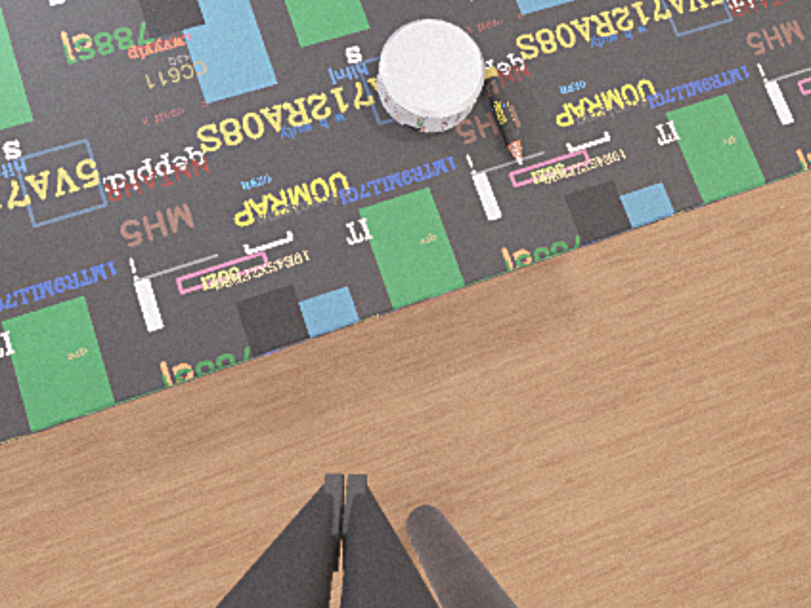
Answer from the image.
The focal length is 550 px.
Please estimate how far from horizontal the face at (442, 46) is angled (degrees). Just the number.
0
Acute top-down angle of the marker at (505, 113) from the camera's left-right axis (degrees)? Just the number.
72
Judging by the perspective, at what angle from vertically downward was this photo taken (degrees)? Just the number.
11
